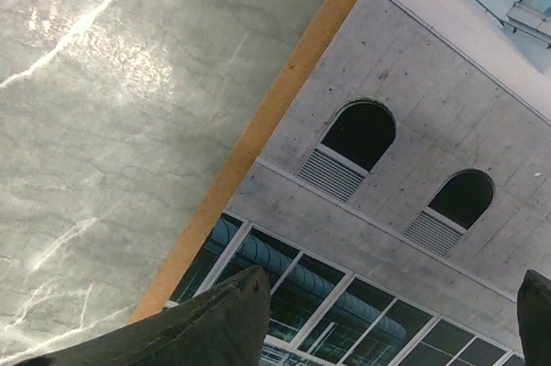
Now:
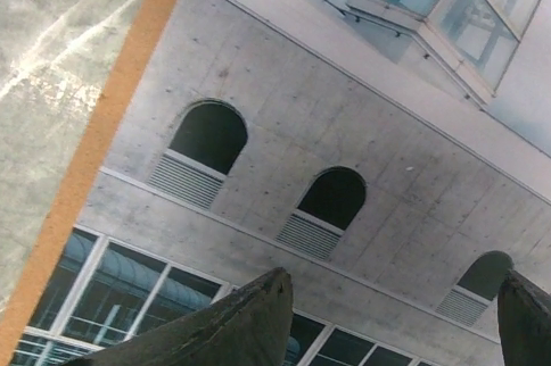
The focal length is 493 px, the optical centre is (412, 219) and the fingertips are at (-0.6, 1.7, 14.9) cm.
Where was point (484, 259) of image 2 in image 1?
out of view
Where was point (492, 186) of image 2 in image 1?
out of view
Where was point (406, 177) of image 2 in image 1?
[533, 183]
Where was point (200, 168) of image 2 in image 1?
[346, 164]
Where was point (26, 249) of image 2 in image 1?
[179, 230]
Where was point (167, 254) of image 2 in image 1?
[302, 241]
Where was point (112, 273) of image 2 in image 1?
[249, 256]
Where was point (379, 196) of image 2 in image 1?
[505, 198]
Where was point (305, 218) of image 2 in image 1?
[433, 216]
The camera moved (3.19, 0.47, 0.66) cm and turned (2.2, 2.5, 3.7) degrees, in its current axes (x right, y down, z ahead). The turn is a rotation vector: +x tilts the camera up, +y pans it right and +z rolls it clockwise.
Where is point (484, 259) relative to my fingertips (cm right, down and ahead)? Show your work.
Match in image 1: out of view, so can't triangulate
Depth by eye ≈ 16.6 cm
Right of the camera = (x - centre x) · depth / focal length = (484 - 412) · 16.6 / 493 = 2.4 cm
Down from the camera = (y - centre y) · depth / focal length = (259 - 219) · 16.6 / 493 = 1.3 cm
Offset = (right, down, depth) - fingertips = (2.4, 1.3, 16.6) - (-0.6, 1.7, 14.9) = (3.0, -0.4, 1.7) cm
Between the fingers? maybe
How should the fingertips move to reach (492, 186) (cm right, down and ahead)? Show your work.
Match in image 1: out of view, so can't triangulate
Depth by eye ≈ 15.4 cm
Right of the camera = (x - centre x) · depth / focal length = (492 - 412) · 15.4 / 493 = 2.5 cm
Down from the camera = (y - centre y) · depth / focal length = (186 - 219) · 15.4 / 493 = -1.0 cm
Offset = (right, down, depth) - fingertips = (2.5, -1.0, 15.4) - (-0.6, 1.7, 14.9) = (3.1, -2.7, 0.5) cm
Between the fingers? no
